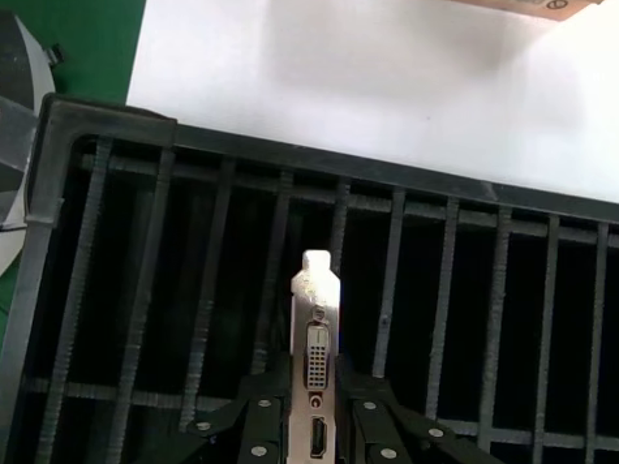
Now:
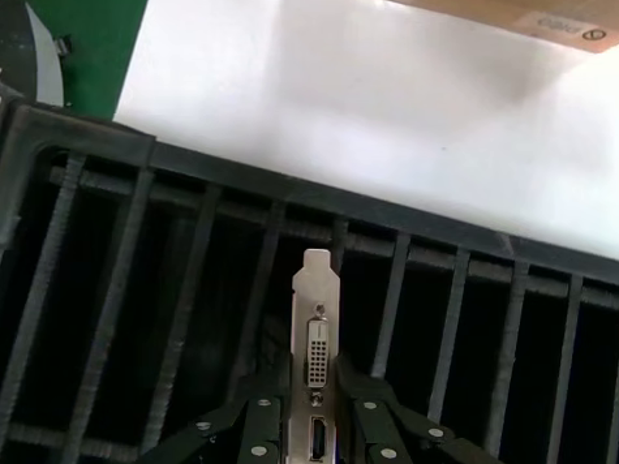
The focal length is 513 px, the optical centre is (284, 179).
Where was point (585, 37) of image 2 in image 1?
[549, 6]
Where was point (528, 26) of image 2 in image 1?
[497, 1]
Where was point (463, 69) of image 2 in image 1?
[440, 44]
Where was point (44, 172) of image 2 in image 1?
[78, 159]
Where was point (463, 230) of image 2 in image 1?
[451, 182]
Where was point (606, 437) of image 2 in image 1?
[591, 355]
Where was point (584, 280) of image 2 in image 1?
[560, 220]
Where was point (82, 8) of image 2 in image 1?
[68, 17]
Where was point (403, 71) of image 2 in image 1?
[386, 49]
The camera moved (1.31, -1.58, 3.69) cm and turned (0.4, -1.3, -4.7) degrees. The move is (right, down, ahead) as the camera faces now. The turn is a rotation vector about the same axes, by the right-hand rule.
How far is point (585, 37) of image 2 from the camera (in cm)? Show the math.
In image 1: (549, 6)
Lens distortion: small
With the camera's turn undone = (549, 6) rotated by (-0.4, 1.3, 4.7) degrees = (577, 31)
Disparity in x = 577 - 585 = -8 px, too small to triangulate
Estimated depth ≈ 45.0 cm
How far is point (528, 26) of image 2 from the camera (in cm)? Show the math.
In image 1: (497, 1)
Lens distortion: small
With the camera's turn undone = (497, 1) rotated by (-0.4, 1.3, 4.7) degrees = (524, 22)
Disparity in x = 524 - 528 = -4 px, too small to triangulate
Estimated depth ≈ 45.0 cm
